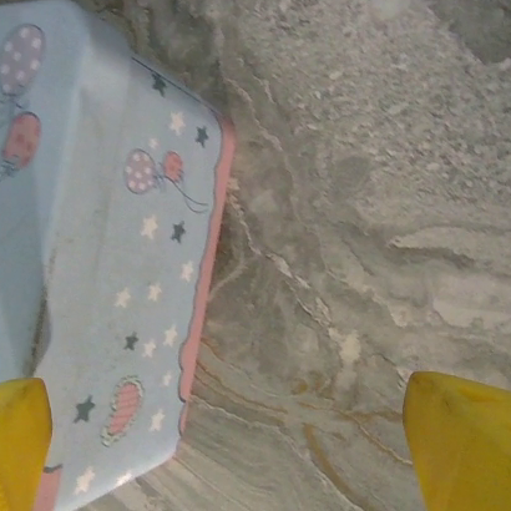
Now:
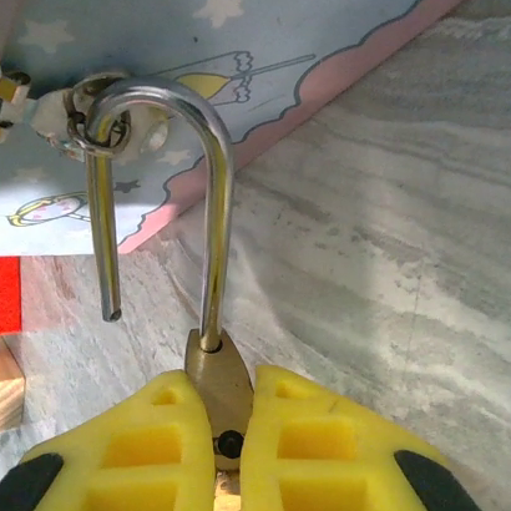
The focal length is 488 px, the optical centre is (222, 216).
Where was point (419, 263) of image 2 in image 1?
[156, 498]
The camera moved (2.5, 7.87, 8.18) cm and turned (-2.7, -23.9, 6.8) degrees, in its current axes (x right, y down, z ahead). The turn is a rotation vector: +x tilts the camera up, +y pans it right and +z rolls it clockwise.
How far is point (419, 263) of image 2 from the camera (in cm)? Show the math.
Same point in image 1: (156, 498)
Lens distortion: small
With the camera's turn undone = (156, 498) rotated by (2.7, 23.9, -6.8) degrees = (396, 474)
Shift in y = 474 - 263 = 211 px
Pixels from centre = 474 - 216 = 258 px
Depth = (focal length * move down - pixels from centre * move ahead) / shift = (488 * 7.87 - 258 * 8.18) / 211 = (3840.56 - 2110.44) / 211 = 1730.12 / 211 = 8.2 cm
